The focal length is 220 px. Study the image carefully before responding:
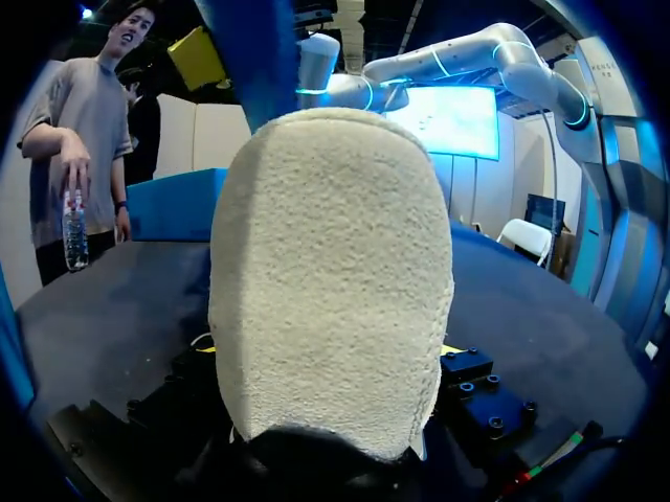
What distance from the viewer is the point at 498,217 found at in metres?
1.918

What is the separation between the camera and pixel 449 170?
1.901 m

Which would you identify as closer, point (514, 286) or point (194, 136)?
point (514, 286)

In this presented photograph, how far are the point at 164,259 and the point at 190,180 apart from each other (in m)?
0.160

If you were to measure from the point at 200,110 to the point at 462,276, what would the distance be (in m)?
2.847

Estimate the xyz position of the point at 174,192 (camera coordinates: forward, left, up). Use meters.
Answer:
(0.351, 0.321, 0.128)

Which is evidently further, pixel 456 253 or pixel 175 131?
pixel 175 131

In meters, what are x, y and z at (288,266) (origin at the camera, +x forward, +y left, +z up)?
(0.045, 0.009, -0.002)

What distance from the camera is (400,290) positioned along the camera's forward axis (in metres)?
0.045

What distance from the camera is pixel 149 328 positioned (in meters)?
0.137

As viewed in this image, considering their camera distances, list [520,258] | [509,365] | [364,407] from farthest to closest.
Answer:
1. [520,258]
2. [509,365]
3. [364,407]

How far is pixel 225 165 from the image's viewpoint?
2266 millimetres

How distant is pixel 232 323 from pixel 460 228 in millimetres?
682

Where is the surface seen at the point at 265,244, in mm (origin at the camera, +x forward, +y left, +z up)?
(46, 14, 3)

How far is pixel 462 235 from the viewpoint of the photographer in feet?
1.629

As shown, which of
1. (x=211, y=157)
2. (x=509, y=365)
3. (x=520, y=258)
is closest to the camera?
(x=509, y=365)

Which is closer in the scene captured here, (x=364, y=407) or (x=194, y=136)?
(x=364, y=407)

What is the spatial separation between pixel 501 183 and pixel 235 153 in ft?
10.118

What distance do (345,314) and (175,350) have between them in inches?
6.09

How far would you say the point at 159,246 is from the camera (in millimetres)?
355

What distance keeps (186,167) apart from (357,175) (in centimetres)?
266.6

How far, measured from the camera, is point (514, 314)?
0.172 meters

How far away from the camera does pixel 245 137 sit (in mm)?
2302
